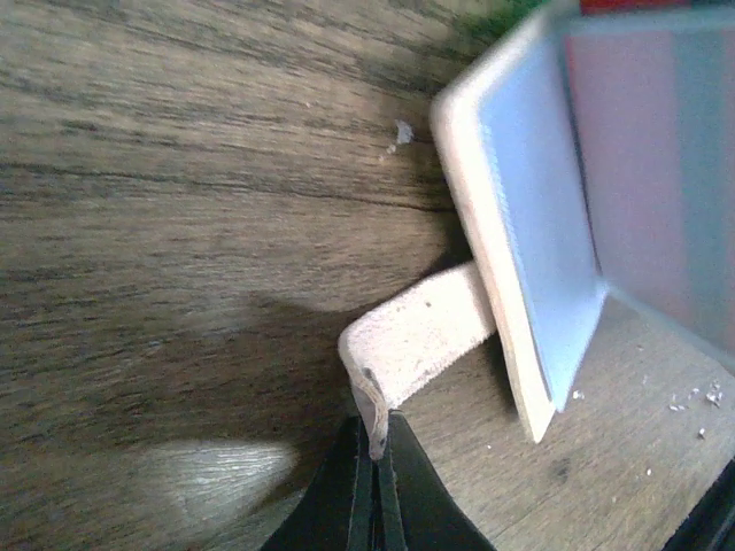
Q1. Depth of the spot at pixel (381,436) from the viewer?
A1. 7.9 cm

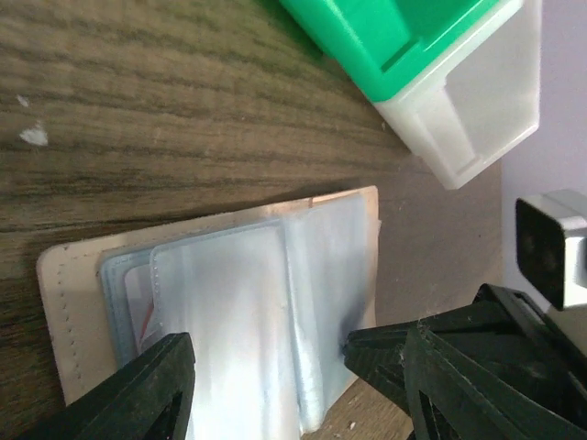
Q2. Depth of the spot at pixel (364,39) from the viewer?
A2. 13.5 cm

